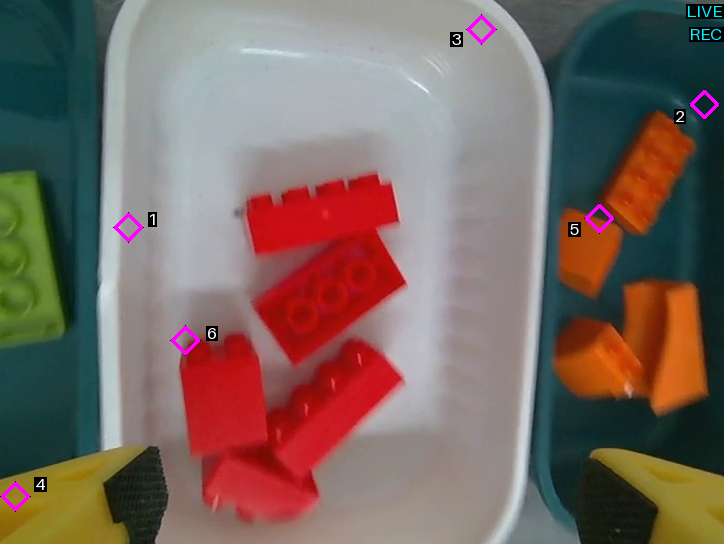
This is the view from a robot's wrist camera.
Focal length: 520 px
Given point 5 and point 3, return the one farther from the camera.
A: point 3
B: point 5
B
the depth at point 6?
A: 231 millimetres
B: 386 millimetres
A
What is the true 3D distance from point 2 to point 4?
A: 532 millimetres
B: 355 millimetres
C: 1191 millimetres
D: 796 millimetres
B
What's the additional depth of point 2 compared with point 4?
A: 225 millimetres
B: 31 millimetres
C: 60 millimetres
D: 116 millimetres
A
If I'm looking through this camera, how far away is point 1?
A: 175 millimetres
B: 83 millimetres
A
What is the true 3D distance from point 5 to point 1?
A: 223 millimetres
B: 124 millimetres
A
